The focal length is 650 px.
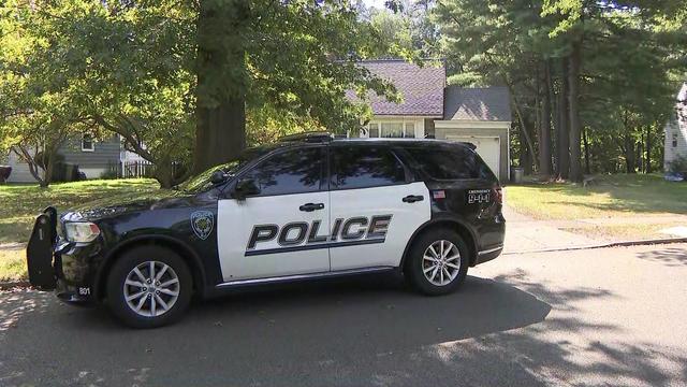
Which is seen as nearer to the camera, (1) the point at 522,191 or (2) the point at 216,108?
(2) the point at 216,108

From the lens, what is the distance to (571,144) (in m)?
28.6

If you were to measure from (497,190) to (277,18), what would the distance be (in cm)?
447

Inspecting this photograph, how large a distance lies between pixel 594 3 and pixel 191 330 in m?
24.1

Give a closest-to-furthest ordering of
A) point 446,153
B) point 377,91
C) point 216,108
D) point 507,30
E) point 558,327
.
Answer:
1. point 558,327
2. point 446,153
3. point 216,108
4. point 377,91
5. point 507,30

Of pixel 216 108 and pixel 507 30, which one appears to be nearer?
pixel 216 108

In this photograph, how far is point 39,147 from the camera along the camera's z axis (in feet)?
85.8

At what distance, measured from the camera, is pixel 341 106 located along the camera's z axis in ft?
38.3

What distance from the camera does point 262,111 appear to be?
13094mm

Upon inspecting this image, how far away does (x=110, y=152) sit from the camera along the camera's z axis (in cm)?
3597

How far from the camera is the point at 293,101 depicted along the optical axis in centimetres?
1175

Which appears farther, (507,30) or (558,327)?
(507,30)

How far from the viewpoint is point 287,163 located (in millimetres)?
6660

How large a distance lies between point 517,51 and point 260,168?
88.5 ft

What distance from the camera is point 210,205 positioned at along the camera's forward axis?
20.3 ft

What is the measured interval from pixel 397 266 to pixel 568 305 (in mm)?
1830

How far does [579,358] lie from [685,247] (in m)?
6.83

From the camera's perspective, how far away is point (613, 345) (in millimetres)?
5445

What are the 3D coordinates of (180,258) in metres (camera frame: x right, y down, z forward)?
(-1.54, 0.61, 6.13)

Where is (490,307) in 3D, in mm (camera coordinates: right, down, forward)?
(1518, 1184, 6723)

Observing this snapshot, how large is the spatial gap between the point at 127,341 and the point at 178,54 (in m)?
4.72

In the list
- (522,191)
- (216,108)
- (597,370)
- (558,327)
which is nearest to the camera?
(597,370)

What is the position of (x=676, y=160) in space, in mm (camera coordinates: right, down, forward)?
(16819, -1652, 32750)
